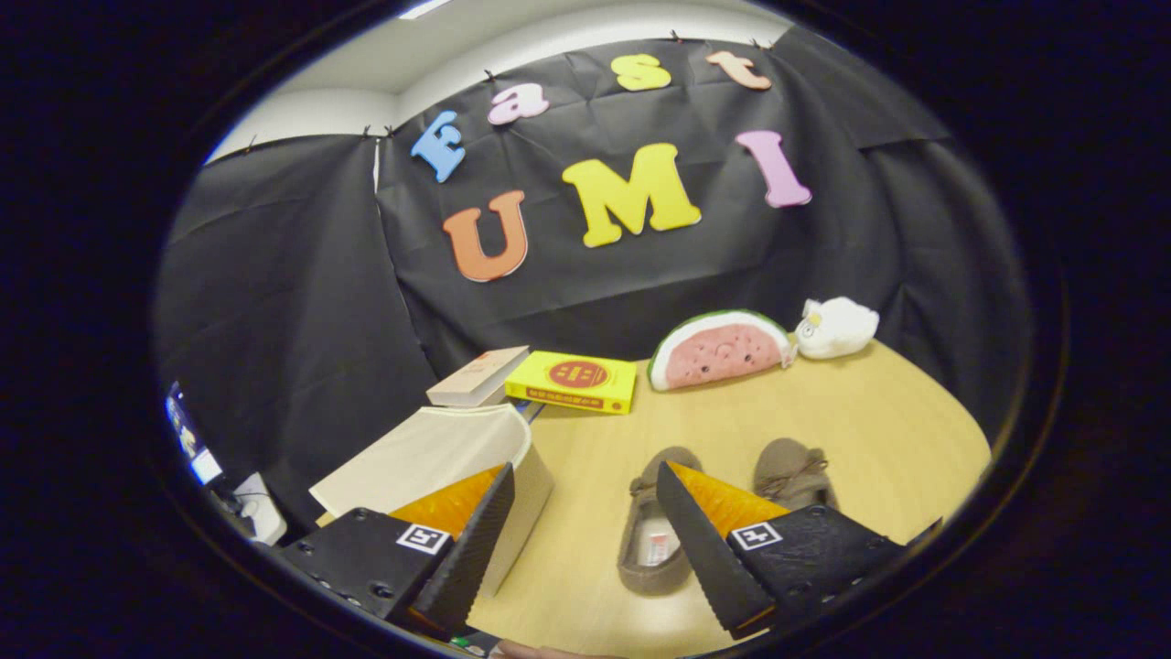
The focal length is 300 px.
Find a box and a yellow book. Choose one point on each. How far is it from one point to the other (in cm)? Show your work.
Box: at (469, 387), depth ~ 56.7 cm
Yellow book: at (587, 383), depth ~ 57.5 cm
Gap across the image ~ 24.6 cm
Depth gap = 57.5 - 56.7 = 0.8 cm
Straight-line distance = sqrt(gap across the image**2 + depth gap**2) = sqrt(24.6**2 + 0.8**2) = 24.6 cm
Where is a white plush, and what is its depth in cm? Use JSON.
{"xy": [839, 326], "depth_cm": 42.8}
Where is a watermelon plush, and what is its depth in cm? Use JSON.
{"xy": [729, 344], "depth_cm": 51.8}
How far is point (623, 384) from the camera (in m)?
0.570
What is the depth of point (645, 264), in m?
0.825
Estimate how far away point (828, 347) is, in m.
0.452
